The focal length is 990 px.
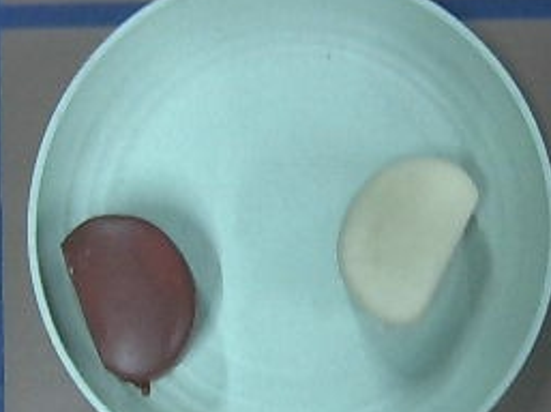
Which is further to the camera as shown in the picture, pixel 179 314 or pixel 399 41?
pixel 399 41

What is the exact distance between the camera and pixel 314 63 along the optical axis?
0.403 m

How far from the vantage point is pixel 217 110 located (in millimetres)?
404

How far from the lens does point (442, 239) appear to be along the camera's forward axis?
36.5 cm

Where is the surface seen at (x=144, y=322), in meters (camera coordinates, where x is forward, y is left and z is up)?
(0.361, 0.047, -0.042)

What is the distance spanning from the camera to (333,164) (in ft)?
1.309

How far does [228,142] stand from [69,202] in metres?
0.066

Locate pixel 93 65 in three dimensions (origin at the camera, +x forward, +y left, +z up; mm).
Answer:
(388, 68, 52)

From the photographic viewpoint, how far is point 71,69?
0.415 meters

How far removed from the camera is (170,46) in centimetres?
39.9

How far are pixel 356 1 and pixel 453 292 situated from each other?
4.69 inches

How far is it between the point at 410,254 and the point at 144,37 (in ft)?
0.429

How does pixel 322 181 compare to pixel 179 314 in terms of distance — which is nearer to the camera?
pixel 179 314

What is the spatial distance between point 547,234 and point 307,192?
0.096m

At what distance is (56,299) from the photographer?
382 mm

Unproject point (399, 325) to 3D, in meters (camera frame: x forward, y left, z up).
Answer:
(0.385, -0.049, -0.047)

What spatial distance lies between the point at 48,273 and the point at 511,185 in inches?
7.11

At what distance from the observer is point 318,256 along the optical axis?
0.395 metres

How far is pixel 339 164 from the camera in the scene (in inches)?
15.70

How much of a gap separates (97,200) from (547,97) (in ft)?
0.604
